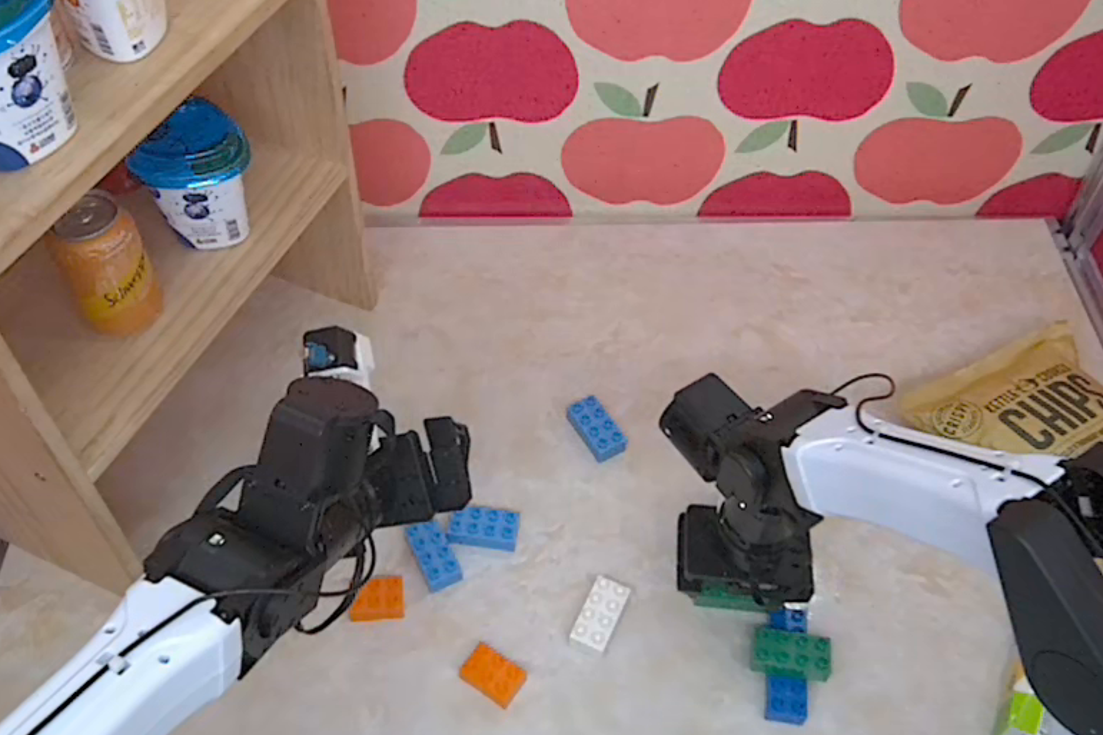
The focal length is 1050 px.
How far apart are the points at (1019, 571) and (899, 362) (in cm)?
62.7
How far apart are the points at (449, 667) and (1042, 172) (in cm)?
87.8
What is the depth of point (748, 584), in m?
0.831
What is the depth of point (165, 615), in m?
0.543
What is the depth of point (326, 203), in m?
0.977
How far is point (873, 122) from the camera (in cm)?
117.8
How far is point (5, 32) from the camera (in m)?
0.598
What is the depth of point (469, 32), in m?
1.077
